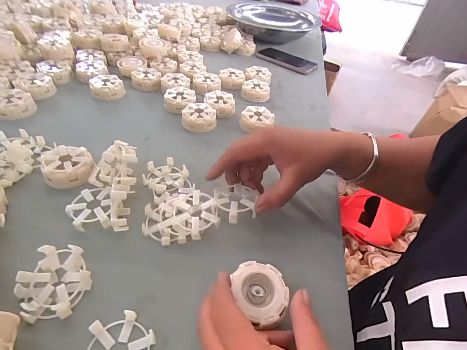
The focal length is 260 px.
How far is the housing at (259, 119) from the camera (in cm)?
49.6
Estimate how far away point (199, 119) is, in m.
0.469
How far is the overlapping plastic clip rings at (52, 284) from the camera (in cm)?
24.5
